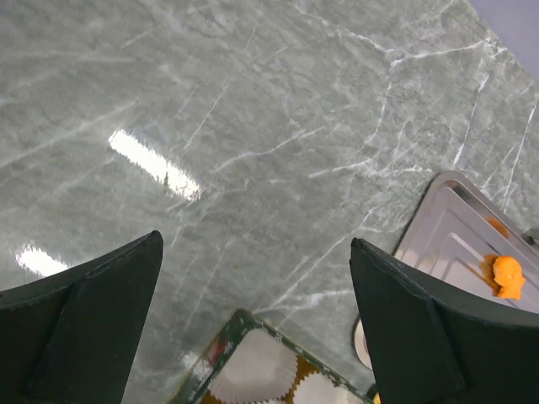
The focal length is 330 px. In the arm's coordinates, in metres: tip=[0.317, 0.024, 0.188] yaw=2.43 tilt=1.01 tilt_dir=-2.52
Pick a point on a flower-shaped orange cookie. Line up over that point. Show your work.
Flower-shaped orange cookie: pixel (508, 269)
Spot straight below the gripper: (198, 236)
Gap right in the picture ≈ 0.394 m
Gap up in the picture ≈ -0.042 m
Picture right, in the arm's axes = (cos(yaw), sin(yaw)) = (cos(2.43), sin(2.43)) = (-0.757, 0.653)
Picture up, in the arm's axes = (-sin(yaw), cos(yaw)) = (-0.653, -0.757)
Move = gap right * picture right + gap up * picture up = 0.394 * (-0.757, 0.653) + (-0.042) * (-0.653, -0.757) = (-0.271, 0.289) m
Target = tip + move = (0.317, 0.024) + (-0.271, 0.289) = (0.046, 0.313) m
Length of the move = sqrt((-0.271)^2 + 0.289^2) = 0.396 m
Already lined up (within 0.02 m)? 0.396 >= 0.02, so no
